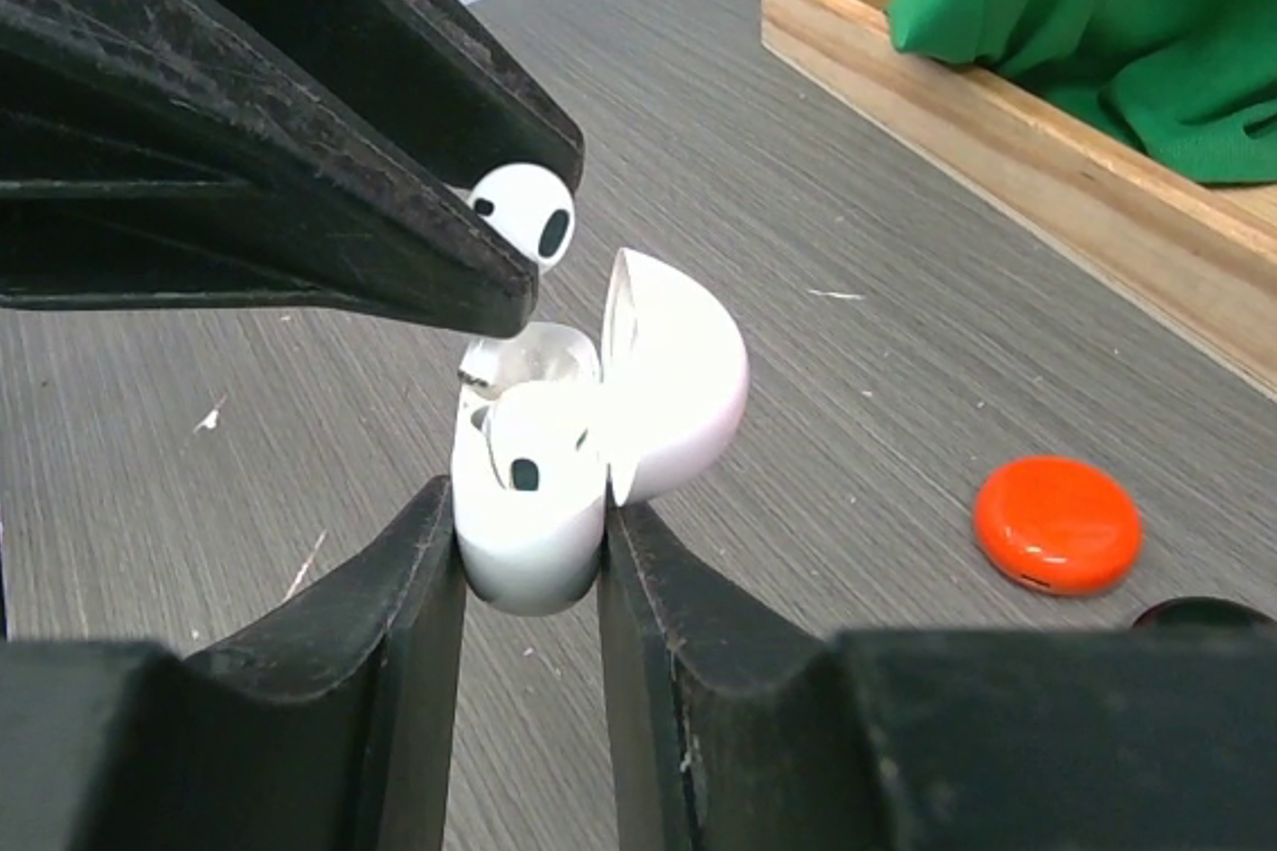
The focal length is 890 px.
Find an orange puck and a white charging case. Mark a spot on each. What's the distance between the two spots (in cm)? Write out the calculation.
Orange puck: at (1059, 527), depth: about 28.4 cm
White charging case: at (663, 388), depth: about 11.1 cm
Difference across the image: about 15.8 cm
Depth difference = 28.4 - 11.1 = 17.3 cm
Total distance = sqrt(difference across the image^2 + depth difference^2) = sqrt(15.8^2 + 17.3^2) = 23.4 cm
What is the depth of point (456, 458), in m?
0.118
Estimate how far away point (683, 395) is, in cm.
11.0
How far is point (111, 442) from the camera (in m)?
0.408
